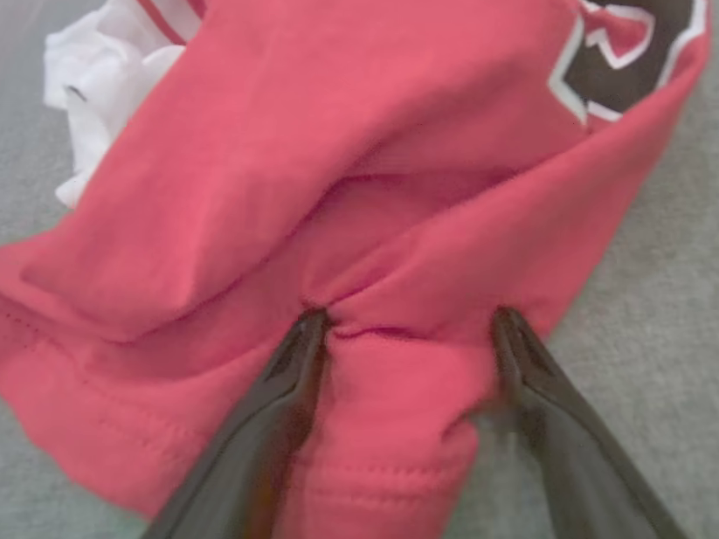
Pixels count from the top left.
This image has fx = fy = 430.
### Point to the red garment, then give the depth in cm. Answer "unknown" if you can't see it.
[340, 133], 8.0 cm

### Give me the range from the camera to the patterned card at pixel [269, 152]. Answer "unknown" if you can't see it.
unknown

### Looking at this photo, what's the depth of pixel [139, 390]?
9.9 cm.

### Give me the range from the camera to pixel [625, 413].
8.0 cm.

